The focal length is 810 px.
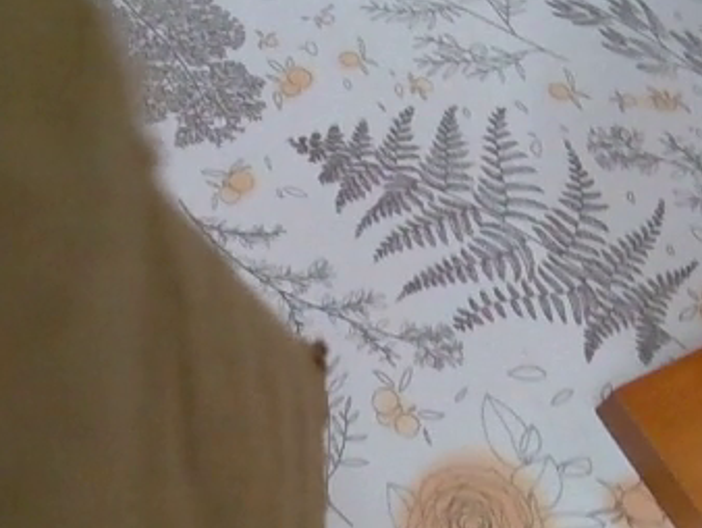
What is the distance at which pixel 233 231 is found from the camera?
0.307 metres

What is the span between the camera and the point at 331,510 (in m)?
0.256

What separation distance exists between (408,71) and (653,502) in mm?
194

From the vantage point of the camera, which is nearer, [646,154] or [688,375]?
[688,375]

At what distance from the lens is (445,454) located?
0.268 meters

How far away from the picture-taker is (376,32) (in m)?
0.366

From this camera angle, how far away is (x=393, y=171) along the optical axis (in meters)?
0.327

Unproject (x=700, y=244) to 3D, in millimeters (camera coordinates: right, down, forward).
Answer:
(129, -7, 318)

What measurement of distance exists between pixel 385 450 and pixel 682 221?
148mm

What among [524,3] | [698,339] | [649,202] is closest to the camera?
[698,339]

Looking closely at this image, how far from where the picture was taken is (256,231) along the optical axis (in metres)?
0.308

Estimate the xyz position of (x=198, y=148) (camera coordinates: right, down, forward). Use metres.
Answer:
(-0.062, -0.047, 0.326)

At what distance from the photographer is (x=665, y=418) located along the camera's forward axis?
10.32 inches

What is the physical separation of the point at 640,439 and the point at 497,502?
48mm

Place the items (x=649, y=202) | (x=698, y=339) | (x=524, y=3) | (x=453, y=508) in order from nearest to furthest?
(x=453, y=508)
(x=698, y=339)
(x=649, y=202)
(x=524, y=3)

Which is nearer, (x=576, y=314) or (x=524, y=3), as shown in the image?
(x=576, y=314)

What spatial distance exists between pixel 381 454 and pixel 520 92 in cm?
17.0

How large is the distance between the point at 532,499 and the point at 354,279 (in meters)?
0.096

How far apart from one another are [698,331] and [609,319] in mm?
31

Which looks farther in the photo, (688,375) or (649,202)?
(649,202)

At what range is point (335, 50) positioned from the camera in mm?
359

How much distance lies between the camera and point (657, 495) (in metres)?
0.265

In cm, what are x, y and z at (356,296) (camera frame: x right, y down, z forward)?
(0.1, 1.2, 29.7)
